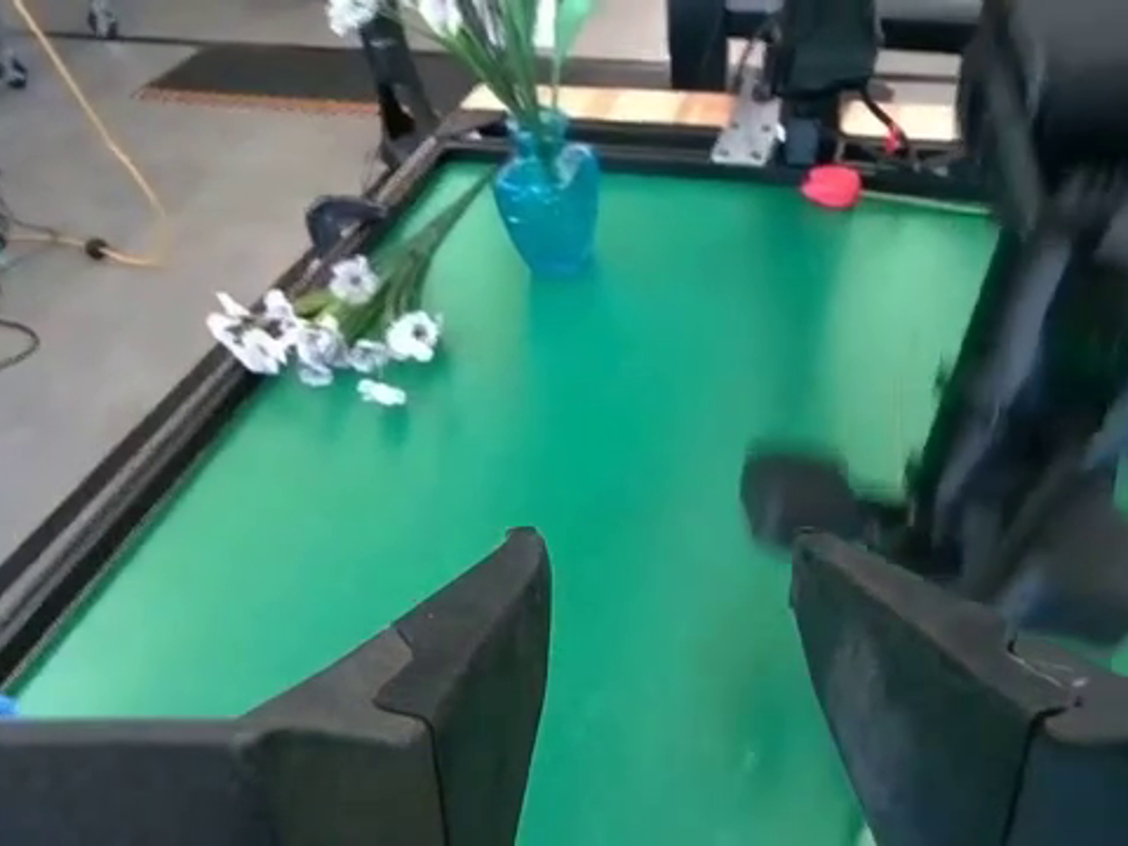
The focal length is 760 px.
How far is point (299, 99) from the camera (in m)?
2.858
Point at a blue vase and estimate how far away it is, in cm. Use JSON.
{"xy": [548, 175], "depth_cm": 57.3}
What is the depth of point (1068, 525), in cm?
24.3
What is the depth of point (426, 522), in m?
0.476
